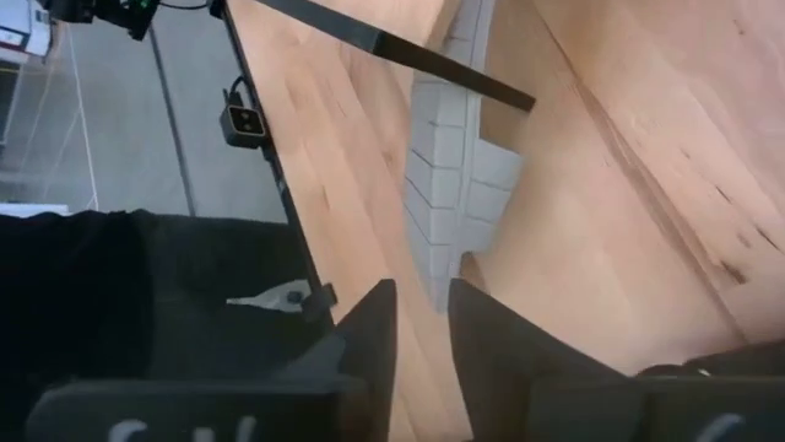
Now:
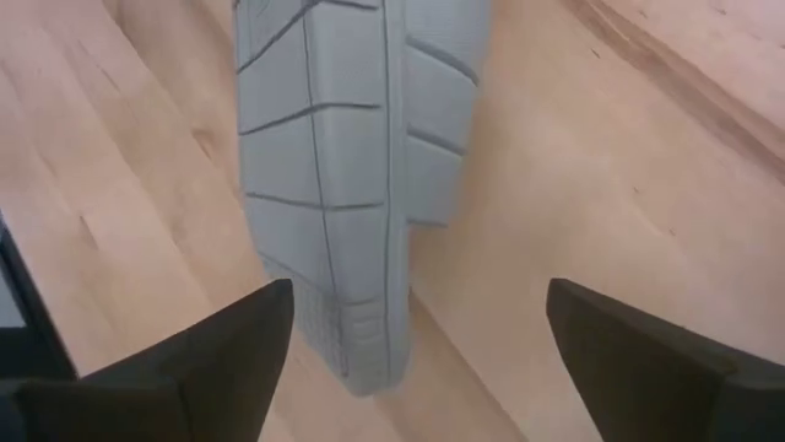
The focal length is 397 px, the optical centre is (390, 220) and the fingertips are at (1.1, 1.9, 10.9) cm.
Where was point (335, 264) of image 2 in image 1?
[433, 262]
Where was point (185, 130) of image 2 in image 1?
[378, 151]
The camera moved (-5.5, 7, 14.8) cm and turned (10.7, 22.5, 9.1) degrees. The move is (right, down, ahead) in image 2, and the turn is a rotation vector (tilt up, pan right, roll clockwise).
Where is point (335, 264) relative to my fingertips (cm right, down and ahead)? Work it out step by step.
Same point in image 1: (433, 262)
Lens distortion: small
Without the rotation = (433, 262) rotated by (-10.7, -22.5, -9.1) degrees = (286, 348)
Disparity in y = 348 - 264 = 84 px
Pixels from centre = 348 - 220 = 128 px
Depth = (focal length · move down - pixels from centre · move ahead) / disparity = (397 · 7 - 128 · 14.8) / 84 = (2779 - 1894.4) / 84 = 884.6 / 84 = 10.5 cm
Right of the camera = (x - centre x) · depth / focal length = (335 - 390) · 10.5 / 397 = -1.5 cm
Down from the camera = (y - centre y) · depth / focal length = (264 - 220) · 10.5 / 397 = 1.2 cm
From the fingertips = (right, down, depth) - fingertips = (-1.5, 1.2, 10.5) - (1.1, 1.9, 10.9) = (-2.6, -0.7, -0.4) cm
If I closed now, would that point be between the fingertips? maybe
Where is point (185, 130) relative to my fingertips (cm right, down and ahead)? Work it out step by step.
Same point in image 1: (378, 151)
Lens distortion: small
Without the rotation = (378, 151) rotated by (-10.7, -22.5, -9.1) degrees = (207, 240)
Disparity in y = 240 - 130 = 110 px
Pixels from centre = 240 - 220 = 20 px
Depth = (focal length · move down - pixels from centre · move ahead) / disparity = (397 · 7 - 20 · 14.8) / 110 = (2779 - 296) / 110 = 2483 / 110 = 22.6 cm
Right of the camera = (x - centre x) · depth / focal length = (185 - 390) · 22.6 / 397 = -11.7 cm
Down from the camera = (y - centre y) · depth / focal length = (130 - 220) · 22.6 / 397 = -5.1 cm
From the fingertips = (right, down, depth) - fingertips = (-11.7, -5.1, 22.6) - (1.1, 1.9, 10.9) = (-12.8, -7.0, 11.7) cm
If I closed now, would that point be between the fingertips? no
